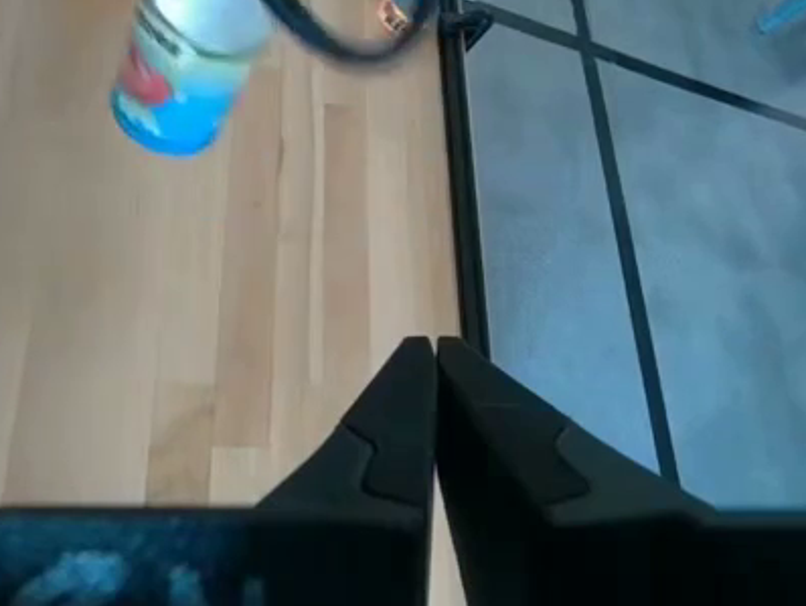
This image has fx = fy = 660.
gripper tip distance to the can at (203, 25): 26.0cm.
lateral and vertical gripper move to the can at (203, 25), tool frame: Left by 8.7cm, up by 4.6cm.
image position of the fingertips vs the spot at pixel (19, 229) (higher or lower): Lower.
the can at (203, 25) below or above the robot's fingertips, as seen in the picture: Above.
